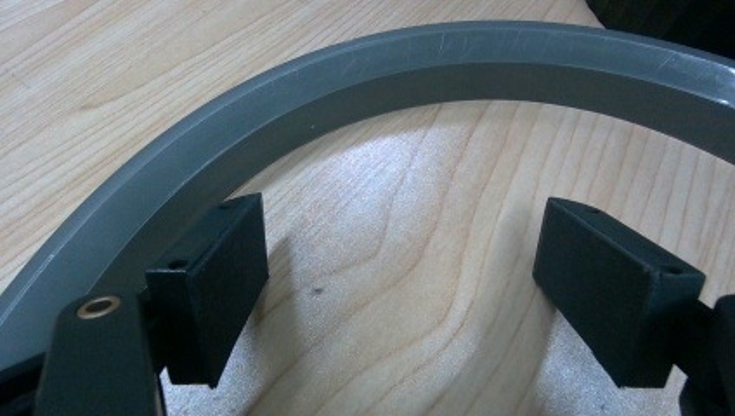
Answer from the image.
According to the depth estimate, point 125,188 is 8.8 cm from the camera.
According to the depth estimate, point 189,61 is 13.9 cm from the camera.
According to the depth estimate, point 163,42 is 14.3 cm from the camera.
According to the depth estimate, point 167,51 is 14.1 cm from the camera.
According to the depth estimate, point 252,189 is 11.3 cm from the camera.
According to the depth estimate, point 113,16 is 15.0 cm from the camera.
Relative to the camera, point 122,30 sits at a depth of 14.6 cm.
